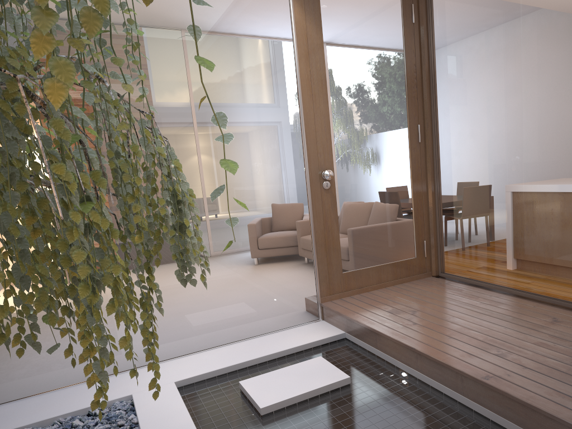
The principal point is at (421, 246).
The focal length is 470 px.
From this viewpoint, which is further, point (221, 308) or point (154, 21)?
point (221, 308)

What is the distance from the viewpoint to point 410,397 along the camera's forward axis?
8.01ft

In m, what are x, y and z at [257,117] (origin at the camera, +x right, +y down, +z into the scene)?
(-1.11, -0.88, 3.21)

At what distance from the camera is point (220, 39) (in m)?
3.02

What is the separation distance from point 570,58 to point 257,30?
2.05 meters

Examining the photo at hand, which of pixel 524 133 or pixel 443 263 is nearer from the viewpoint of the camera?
pixel 524 133

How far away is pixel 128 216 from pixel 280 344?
2223mm

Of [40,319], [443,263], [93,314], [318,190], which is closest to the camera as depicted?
[93,314]

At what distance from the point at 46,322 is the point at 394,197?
301 centimetres

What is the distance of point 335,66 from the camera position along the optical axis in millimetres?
3496

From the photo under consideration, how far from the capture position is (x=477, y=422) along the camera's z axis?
7.09 ft

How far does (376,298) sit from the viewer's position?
3.64m

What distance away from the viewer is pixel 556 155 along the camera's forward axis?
303cm

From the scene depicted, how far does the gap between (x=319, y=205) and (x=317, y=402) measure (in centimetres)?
157

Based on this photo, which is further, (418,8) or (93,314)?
(418,8)

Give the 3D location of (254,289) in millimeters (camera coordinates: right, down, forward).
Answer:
(-1153, 307, 3323)

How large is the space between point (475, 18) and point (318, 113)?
1329mm

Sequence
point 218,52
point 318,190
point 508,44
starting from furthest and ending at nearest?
point 318,190 > point 508,44 > point 218,52

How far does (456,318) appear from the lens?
304 cm

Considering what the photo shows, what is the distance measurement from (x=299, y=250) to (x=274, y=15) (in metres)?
1.63

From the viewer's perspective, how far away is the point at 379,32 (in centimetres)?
367

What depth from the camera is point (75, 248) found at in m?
0.70

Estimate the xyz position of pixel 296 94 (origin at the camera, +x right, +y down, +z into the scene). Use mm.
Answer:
(-885, -1080, 3347)
